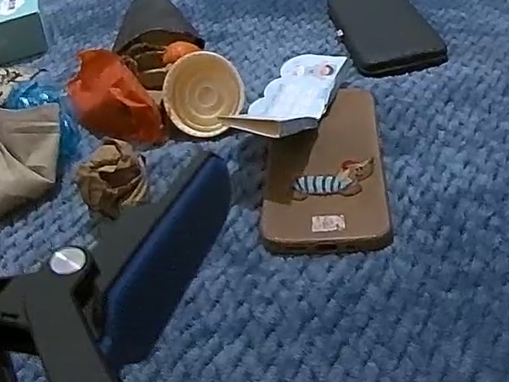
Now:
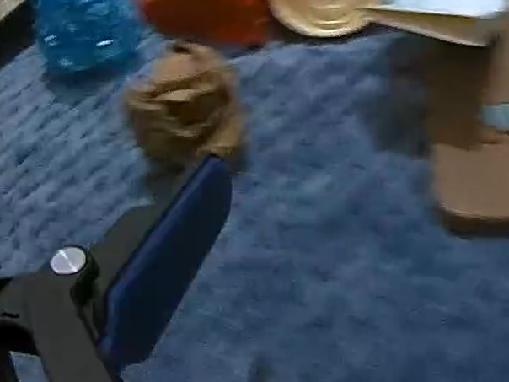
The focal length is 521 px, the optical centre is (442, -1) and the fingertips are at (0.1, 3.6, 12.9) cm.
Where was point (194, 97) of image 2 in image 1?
[119, 170]
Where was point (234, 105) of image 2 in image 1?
[144, 178]
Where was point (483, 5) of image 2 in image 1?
[306, 113]
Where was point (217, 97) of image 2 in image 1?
[134, 171]
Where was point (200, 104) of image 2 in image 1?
[123, 175]
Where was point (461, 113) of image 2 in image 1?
[284, 183]
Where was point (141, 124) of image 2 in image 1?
[86, 186]
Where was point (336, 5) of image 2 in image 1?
[211, 116]
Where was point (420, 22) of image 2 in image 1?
[246, 124]
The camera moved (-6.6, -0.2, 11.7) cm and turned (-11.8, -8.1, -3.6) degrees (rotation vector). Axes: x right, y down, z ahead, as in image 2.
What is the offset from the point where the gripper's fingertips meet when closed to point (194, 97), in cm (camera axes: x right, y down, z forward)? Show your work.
In image 1: (119, 170)
Lens distortion: too large to triangulate
Depth ≈ 17.1 cm
Right of the camera ≈ -9.0 cm
Down from the camera ≈ 3.5 cm
Offset = (right, down, depth) - fingertips = (-9.0, 3.5, 17.1) - (0.1, 3.6, 12.9) = (-9.1, -0.1, 4.2) cm
If I closed now, would that point be between the fingertips? no
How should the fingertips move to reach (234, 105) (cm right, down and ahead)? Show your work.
In image 1: (144, 178)
Lens distortion: too large to triangulate
Depth ≈ 18.9 cm
Right of the camera ≈ -8.1 cm
Down from the camera ≈ 4.1 cm
Offset = (right, down, depth) - fingertips = (-8.1, 4.1, 18.9) - (0.1, 3.6, 12.9) = (-8.2, 0.5, 6.0) cm
If I closed now, would that point be between the fingertips? no
